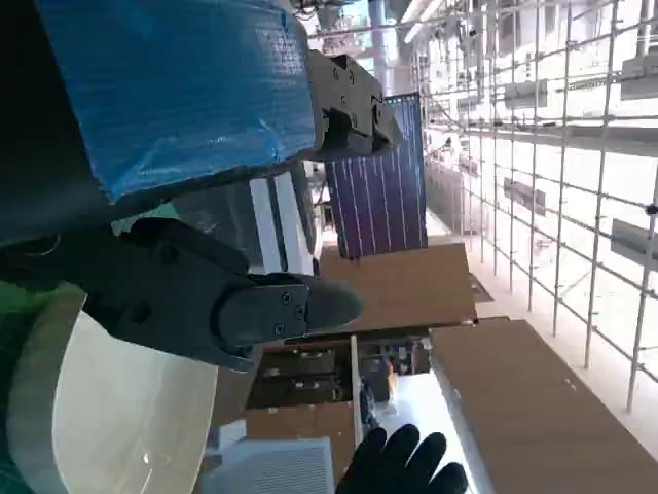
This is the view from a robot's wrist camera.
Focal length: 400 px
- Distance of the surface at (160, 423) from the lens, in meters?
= 0.425
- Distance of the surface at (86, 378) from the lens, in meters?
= 0.323
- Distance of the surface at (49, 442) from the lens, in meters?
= 0.231
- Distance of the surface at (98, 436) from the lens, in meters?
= 0.328
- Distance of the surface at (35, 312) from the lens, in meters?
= 0.276
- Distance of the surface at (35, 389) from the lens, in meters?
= 0.242
